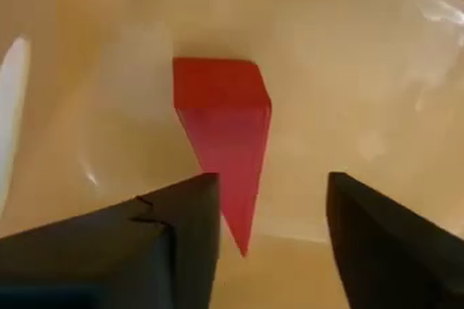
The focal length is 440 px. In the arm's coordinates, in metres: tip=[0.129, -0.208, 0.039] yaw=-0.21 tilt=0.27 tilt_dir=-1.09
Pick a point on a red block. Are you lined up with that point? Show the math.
Red block: at (223, 134)
Where the gripper would land: (260, 157)
Error right in the picture: about -0.011 m
Error up in the picture: about 0.008 m
Picture right, in the arm's axes = (cos(yaw), sin(yaw)) = (cos(-0.21), sin(-0.21)) = (0.978, -0.208)
Picture up, in the arm's axes = (-sin(yaw), cos(yaw)) = (0.208, 0.978)
Move = error right * picture right + error up * picture up = -0.011 * (0.978, -0.208) + 0.008 * (0.208, 0.978) = (-0.009, 0.010) m
Target = tip + move = (0.129, -0.208) + (-0.009, 0.010) = (0.120, -0.198) m
Distance to move = sqrt((-0.009)^2 + 0.010^2) = 0.013 m
Lined up (within 0.02 m)? 0.013 < 0.02, so yes
